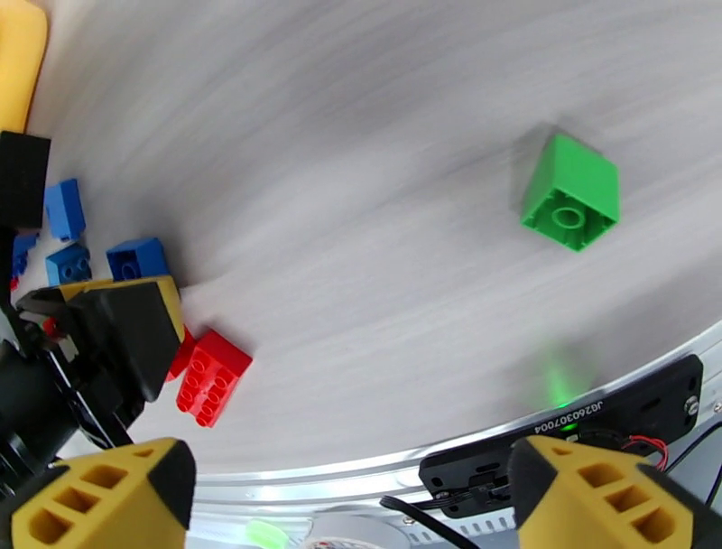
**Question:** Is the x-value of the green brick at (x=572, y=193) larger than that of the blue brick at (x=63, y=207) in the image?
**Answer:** yes

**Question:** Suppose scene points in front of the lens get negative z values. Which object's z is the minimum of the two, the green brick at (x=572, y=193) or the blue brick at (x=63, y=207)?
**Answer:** the blue brick

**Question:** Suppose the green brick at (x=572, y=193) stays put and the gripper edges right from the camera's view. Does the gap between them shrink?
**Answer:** yes

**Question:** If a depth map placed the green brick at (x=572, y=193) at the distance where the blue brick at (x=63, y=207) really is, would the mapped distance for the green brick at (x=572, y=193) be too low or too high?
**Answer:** too high

